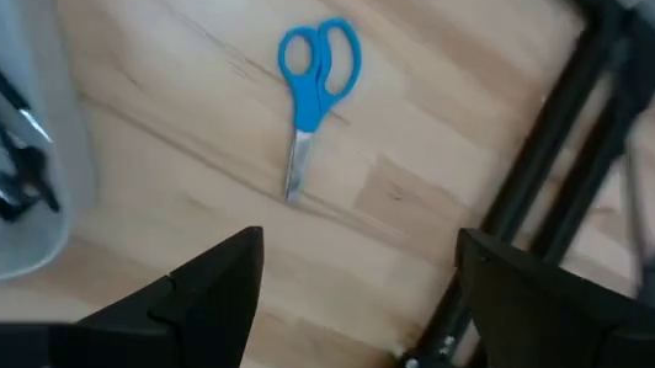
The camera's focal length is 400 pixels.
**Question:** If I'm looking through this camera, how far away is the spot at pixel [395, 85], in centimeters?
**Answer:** 29.1 centimeters.

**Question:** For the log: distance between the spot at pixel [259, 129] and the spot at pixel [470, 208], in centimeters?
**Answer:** 18.0 centimeters.

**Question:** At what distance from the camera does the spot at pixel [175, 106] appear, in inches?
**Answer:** 9.8 inches.

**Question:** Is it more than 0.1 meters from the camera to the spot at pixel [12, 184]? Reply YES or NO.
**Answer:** YES.

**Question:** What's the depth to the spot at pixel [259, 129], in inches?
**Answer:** 10.5 inches.

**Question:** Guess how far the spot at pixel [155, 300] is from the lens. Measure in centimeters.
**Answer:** 6.6 centimeters.

